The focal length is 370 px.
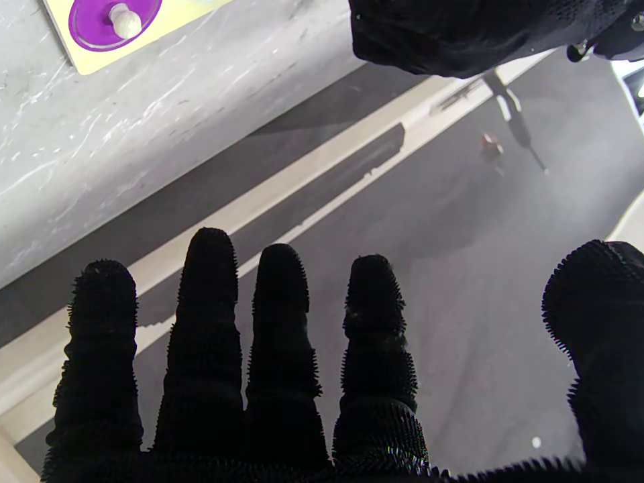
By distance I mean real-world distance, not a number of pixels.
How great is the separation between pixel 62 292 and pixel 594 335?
1.615 feet

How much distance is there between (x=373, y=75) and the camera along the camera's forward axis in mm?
666

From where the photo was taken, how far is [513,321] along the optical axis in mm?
766

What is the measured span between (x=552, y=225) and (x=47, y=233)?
91.5cm

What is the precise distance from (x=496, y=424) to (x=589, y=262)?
30.36 inches

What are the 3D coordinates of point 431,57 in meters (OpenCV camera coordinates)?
(0.053, -0.091, 0.190)

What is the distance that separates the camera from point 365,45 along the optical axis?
0.210m

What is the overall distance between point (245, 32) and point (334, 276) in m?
0.397

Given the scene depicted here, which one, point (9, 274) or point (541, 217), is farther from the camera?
point (541, 217)

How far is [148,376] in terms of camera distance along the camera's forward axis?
45.6cm

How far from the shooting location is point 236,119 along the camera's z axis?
456 mm

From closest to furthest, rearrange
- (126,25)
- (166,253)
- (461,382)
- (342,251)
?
(126,25) → (166,253) → (342,251) → (461,382)

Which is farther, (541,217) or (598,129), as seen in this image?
(598,129)

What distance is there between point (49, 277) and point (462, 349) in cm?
67.1

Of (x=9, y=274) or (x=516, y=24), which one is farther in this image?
(x=9, y=274)

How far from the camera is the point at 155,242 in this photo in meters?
0.470

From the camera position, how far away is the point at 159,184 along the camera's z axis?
1.515 ft

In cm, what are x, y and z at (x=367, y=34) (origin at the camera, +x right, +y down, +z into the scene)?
(2.3, -10.8, 19.6)

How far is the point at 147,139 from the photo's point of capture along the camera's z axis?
1.046ft

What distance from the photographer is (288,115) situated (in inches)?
23.02

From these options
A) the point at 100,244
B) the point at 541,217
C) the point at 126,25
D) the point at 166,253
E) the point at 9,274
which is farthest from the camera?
the point at 541,217

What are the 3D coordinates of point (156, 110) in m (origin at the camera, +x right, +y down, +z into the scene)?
(-0.133, -0.105, 0.281)

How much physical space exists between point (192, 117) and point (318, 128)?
29.6cm
